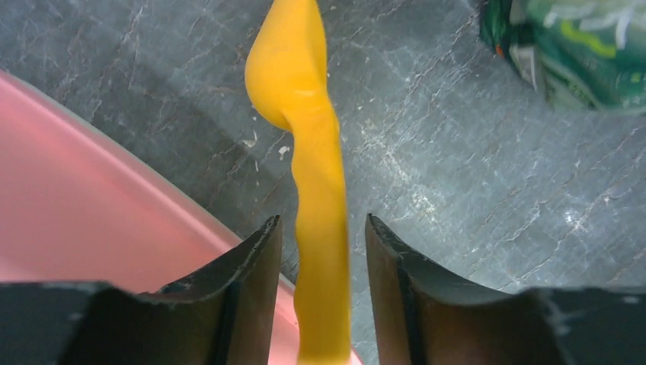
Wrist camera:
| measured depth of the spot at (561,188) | 27.4 centimetres |
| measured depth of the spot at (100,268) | 12.1 centimetres |
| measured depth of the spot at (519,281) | 28.8 centimetres |
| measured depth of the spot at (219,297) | 6.5 centimetres |
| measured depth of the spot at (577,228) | 28.3 centimetres |
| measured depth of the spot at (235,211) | 25.1 centimetres |
